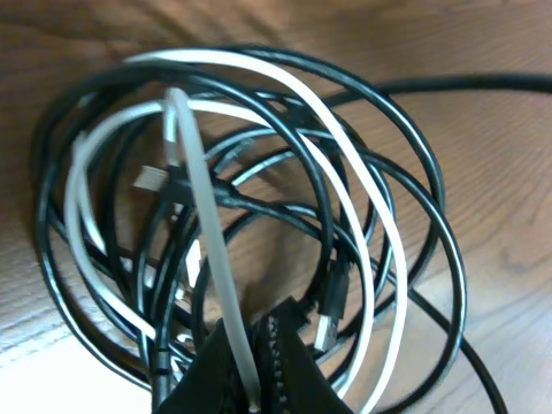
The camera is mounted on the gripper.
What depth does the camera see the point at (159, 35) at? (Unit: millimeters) 143
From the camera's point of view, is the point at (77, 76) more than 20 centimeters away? No
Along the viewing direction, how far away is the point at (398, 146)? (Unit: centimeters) 22.6
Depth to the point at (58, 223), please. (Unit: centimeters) 12.1
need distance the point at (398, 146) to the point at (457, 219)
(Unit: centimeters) 8.0
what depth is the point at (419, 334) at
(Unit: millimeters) 248
